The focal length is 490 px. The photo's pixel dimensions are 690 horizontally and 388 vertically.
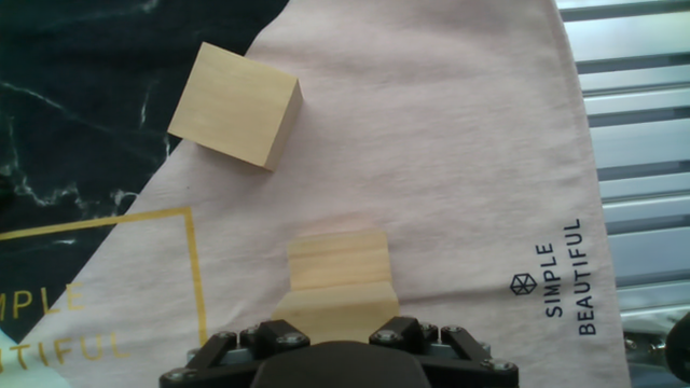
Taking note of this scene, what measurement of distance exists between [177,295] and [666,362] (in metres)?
0.331

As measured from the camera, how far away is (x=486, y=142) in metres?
0.351

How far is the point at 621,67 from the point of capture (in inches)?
14.19

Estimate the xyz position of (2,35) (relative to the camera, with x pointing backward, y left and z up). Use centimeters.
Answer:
(-34.3, 24.4, 10.9)

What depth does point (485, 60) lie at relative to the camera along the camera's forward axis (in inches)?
13.87

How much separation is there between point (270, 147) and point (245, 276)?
105mm

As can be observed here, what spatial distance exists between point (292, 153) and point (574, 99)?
0.203 metres

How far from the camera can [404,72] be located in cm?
35.2

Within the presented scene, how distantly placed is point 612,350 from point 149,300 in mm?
326

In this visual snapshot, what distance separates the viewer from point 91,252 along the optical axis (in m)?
0.342

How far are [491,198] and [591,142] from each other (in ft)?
0.264

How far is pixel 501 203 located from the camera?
1.148ft

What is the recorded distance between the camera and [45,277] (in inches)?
13.38

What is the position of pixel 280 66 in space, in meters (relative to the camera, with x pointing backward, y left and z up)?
(-0.349, 0.048, 0.088)

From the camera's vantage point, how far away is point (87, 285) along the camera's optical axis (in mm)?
340

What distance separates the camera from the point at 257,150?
0.951 ft

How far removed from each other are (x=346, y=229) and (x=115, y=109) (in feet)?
0.602

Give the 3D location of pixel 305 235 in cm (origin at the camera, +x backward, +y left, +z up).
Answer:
(-34.6, 3.0, -3.3)
